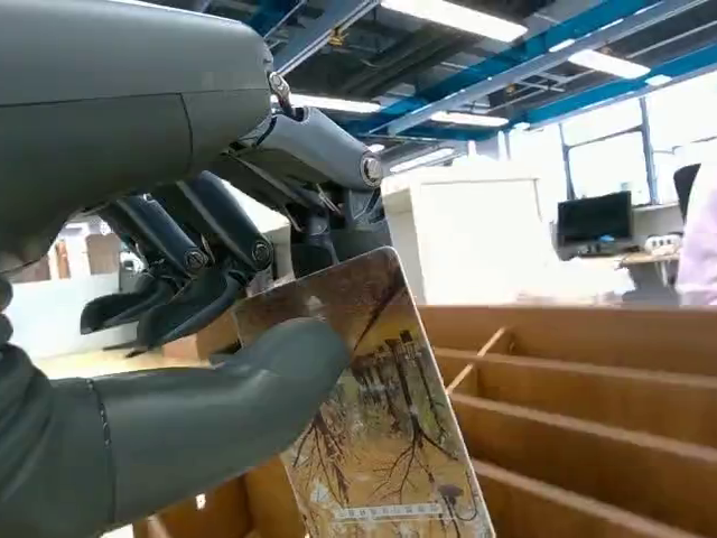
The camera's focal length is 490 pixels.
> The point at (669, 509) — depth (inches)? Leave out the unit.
5.3
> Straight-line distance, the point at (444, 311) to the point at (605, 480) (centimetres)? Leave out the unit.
12.3
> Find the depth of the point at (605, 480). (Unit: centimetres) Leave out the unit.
15.0
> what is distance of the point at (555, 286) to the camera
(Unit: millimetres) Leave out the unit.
478
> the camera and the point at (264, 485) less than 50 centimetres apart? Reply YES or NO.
YES
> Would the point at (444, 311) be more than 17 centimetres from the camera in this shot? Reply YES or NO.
YES
